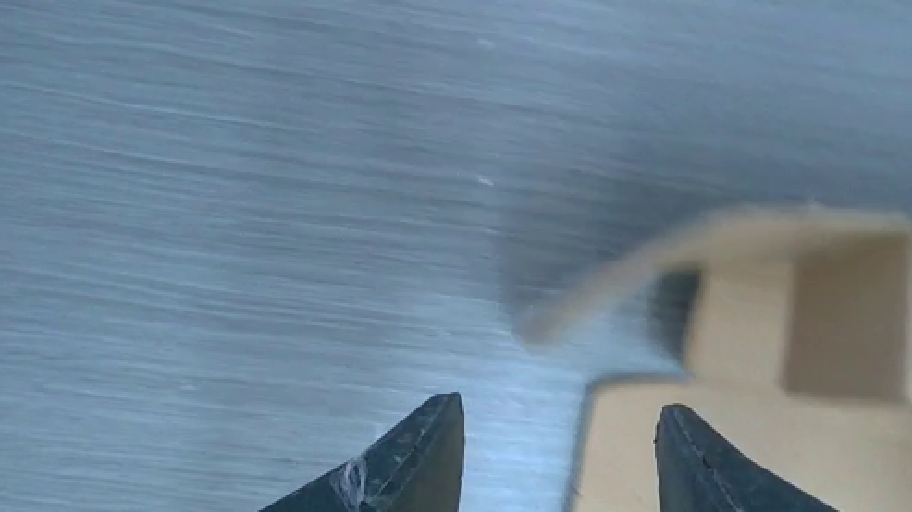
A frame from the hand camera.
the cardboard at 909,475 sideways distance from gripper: 0.209m right
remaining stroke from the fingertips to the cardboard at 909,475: 0.122m
